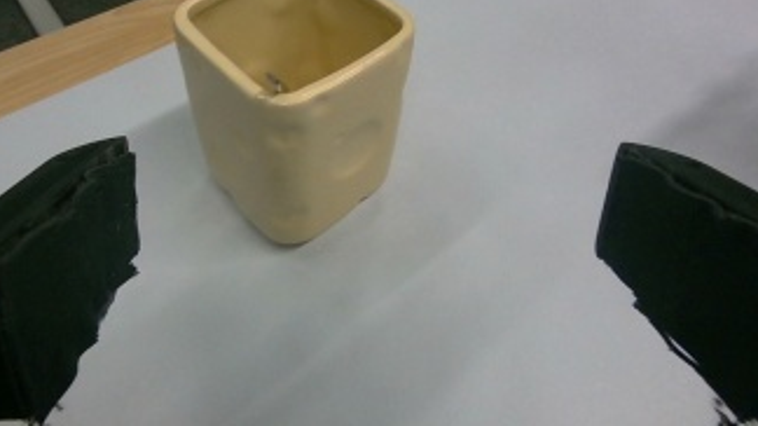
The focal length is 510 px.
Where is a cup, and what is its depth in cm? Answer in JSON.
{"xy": [298, 99], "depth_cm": 18.1}
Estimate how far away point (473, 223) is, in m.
0.276
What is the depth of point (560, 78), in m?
0.355
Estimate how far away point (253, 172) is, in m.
0.221
